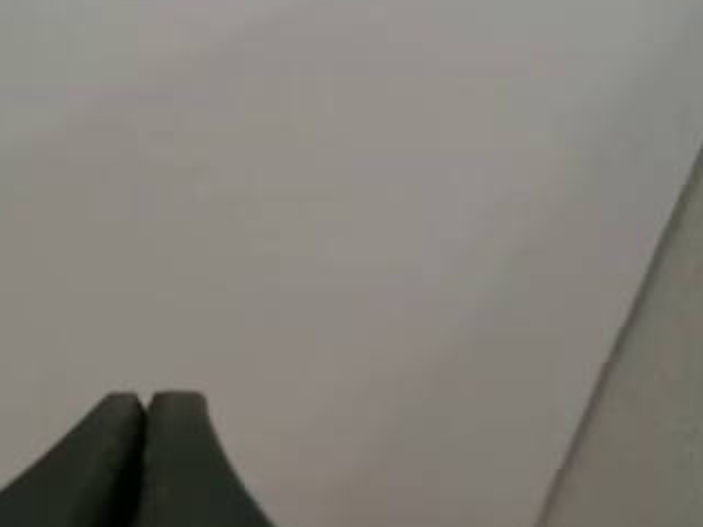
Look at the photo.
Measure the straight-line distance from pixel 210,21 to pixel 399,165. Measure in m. 0.126 m
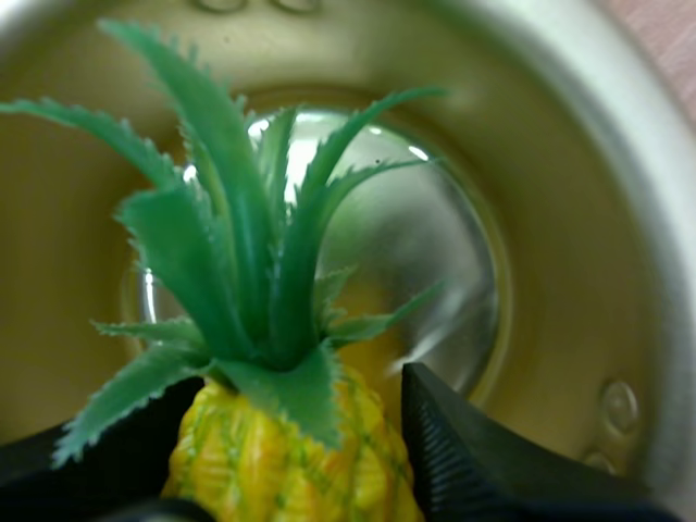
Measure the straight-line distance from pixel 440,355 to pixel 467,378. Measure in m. 0.012 m
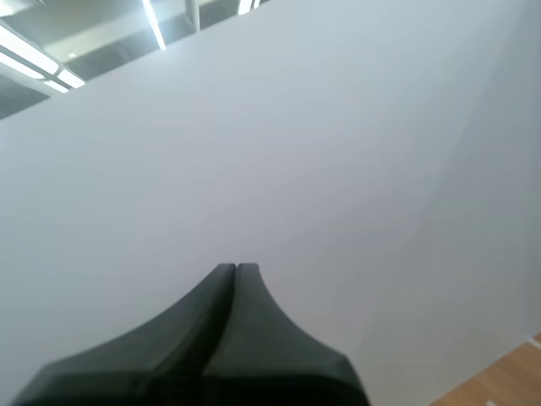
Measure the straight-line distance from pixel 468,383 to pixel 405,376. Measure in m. 0.140 m
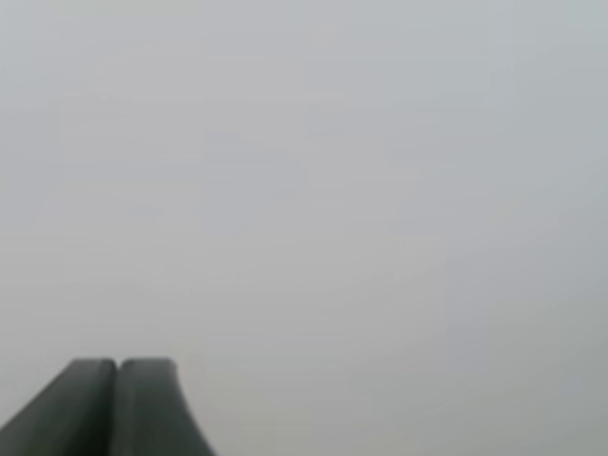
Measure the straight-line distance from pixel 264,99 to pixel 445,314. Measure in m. 0.180 m
